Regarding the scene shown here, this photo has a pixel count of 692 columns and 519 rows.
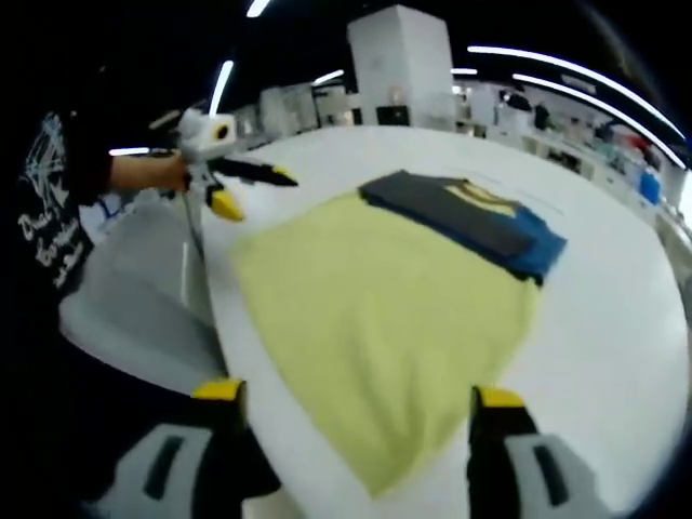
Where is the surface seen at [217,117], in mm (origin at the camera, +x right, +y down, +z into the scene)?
(-179, -217, 201)

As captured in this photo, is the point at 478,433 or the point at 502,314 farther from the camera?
the point at 502,314

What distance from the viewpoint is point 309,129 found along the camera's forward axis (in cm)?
509.9

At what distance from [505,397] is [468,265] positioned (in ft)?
0.577

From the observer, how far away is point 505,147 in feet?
2.353

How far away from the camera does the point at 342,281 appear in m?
0.240

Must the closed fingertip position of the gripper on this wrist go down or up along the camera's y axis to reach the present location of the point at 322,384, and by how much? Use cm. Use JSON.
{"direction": "down", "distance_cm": 2.4}

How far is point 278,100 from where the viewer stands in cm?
426.5

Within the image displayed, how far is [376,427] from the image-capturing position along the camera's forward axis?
0.433ft

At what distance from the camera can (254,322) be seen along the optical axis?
0.216 m

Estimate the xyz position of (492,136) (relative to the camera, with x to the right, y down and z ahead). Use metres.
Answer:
(1.404, -1.467, 1.645)

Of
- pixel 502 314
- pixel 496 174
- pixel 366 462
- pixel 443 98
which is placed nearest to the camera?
pixel 366 462

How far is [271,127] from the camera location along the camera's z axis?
4.620m

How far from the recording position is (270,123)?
4563 mm

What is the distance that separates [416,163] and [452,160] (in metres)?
0.118

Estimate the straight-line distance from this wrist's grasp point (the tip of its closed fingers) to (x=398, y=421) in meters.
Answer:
0.045

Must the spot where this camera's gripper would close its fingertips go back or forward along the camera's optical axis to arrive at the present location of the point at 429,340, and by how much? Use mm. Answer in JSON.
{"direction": "forward", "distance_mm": 48}

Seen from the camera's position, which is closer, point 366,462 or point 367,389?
point 366,462

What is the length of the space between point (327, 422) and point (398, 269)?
0.542 ft

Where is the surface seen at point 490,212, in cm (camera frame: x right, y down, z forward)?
(21.4, -10.8, 30.0)

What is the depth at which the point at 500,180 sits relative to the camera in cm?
42.1

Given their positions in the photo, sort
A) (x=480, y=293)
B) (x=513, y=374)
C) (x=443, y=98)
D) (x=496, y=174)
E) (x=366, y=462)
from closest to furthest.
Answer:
(x=366, y=462) → (x=513, y=374) → (x=480, y=293) → (x=496, y=174) → (x=443, y=98)

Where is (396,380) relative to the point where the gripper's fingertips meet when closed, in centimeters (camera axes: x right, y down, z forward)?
(2.0, 1.8, 2.8)

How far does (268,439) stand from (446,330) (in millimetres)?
168

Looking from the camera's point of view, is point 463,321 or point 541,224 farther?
point 541,224

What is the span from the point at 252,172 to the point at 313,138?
1.182 metres
